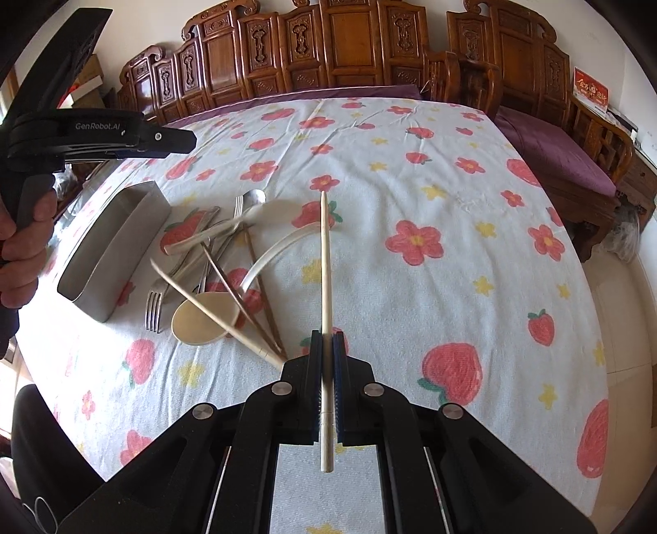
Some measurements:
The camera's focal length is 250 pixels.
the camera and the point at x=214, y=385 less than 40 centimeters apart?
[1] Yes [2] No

1

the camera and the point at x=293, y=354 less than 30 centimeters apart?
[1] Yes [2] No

1

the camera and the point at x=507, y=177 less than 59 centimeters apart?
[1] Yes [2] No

1

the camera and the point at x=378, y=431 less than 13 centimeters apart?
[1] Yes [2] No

1

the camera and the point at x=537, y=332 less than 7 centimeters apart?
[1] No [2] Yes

1

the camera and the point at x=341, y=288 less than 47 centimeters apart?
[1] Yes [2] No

1

